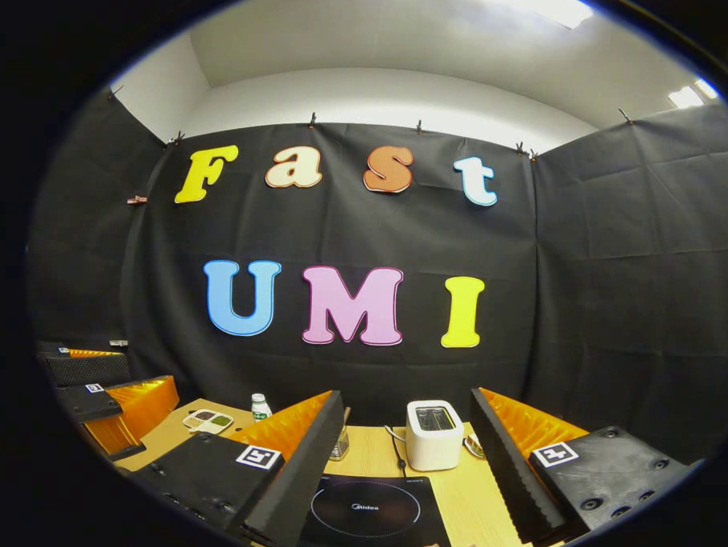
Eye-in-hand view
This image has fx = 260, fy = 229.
How far is the surface at (627, 257) from where the picture was taken? Answer in a sentence.
It's roughly 569 mm from the lens.
How far is the surface at (279, 112) from where the picture was taken? Answer in a sentence.
It's roughly 1138 mm from the lens.
How far is the surface at (558, 383) from where the picture was taken? Answer in a sentence.
It's roughly 739 mm from the lens.
How far is the surface at (392, 97) from where the picture was taken? Answer in a sentence.
It's roughly 1327 mm from the lens.
